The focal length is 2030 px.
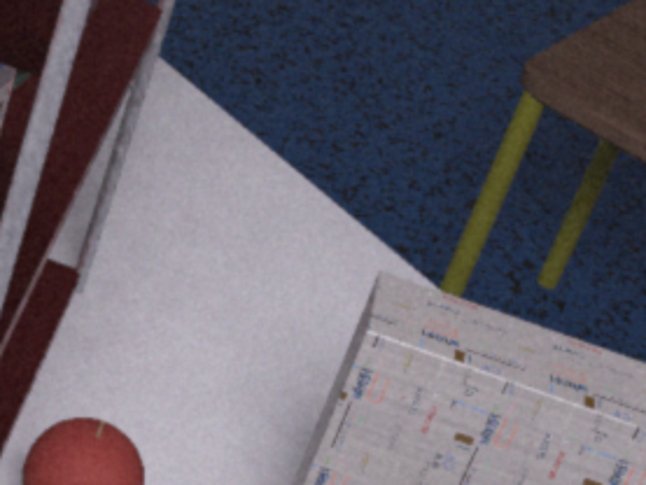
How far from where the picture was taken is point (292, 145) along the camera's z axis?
289.9cm

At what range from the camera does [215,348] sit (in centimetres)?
126.7

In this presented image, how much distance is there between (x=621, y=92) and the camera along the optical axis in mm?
2287

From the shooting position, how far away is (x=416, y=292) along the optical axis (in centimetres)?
100.4

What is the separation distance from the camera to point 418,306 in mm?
994

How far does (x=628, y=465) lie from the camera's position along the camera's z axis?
983 millimetres
